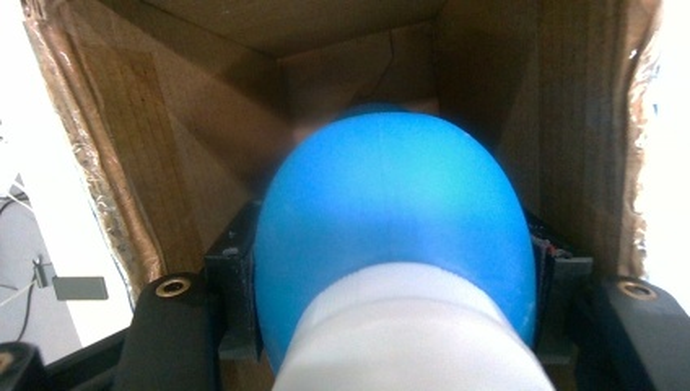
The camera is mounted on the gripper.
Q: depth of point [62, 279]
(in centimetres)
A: 29.5cm
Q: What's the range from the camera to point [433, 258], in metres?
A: 0.067m
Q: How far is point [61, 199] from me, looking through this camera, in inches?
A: 10.7in
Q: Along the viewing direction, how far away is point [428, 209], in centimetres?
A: 6.8cm
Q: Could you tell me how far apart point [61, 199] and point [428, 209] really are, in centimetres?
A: 31.3cm
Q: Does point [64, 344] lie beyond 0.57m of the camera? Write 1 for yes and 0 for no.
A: 1
